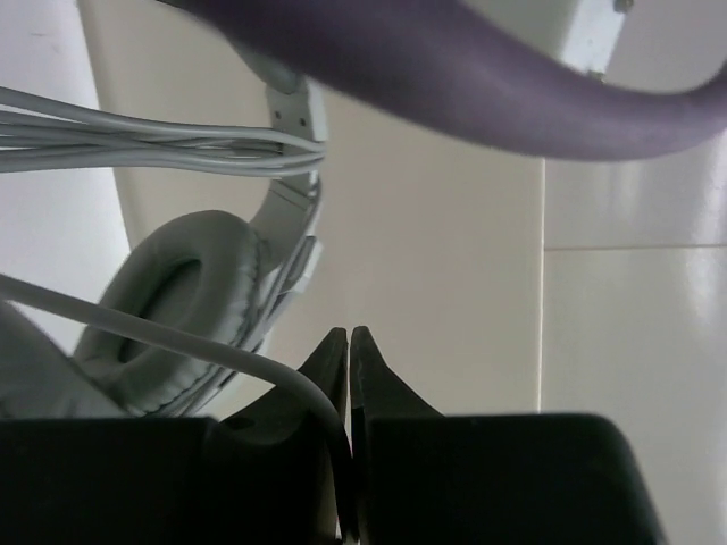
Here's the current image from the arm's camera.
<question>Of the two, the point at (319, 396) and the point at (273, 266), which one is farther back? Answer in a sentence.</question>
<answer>The point at (273, 266) is further.</answer>
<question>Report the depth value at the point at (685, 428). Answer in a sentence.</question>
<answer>It's 0.554 m away.</answer>
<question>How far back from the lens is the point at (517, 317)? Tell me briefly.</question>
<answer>0.553 m.</answer>
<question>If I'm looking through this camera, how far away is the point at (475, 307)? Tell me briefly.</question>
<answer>Roughly 0.559 m from the viewpoint.</answer>
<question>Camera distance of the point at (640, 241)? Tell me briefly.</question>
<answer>0.502 m, roughly.</answer>
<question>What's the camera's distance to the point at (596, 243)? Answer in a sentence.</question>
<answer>It's roughly 0.514 m from the lens.</answer>
